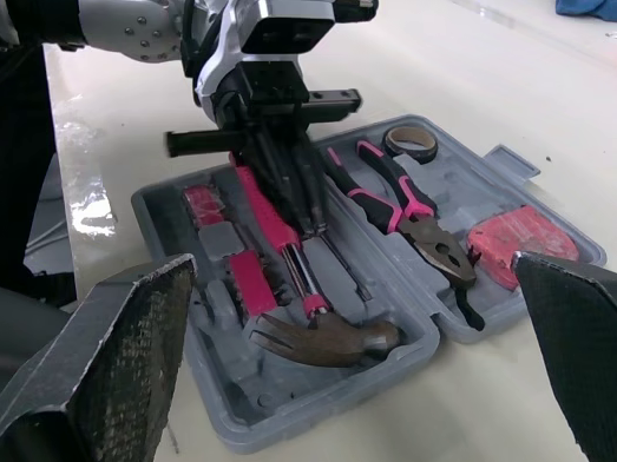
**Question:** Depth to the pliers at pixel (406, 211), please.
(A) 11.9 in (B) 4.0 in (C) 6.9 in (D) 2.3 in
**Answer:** A

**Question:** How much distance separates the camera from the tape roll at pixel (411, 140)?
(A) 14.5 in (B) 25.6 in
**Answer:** A

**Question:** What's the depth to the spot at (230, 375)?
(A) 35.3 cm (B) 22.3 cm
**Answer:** B

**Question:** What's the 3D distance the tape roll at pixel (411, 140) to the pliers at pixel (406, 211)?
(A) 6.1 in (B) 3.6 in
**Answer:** B

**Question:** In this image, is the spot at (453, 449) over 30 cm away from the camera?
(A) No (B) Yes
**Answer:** A

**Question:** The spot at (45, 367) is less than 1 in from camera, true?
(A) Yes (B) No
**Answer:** B

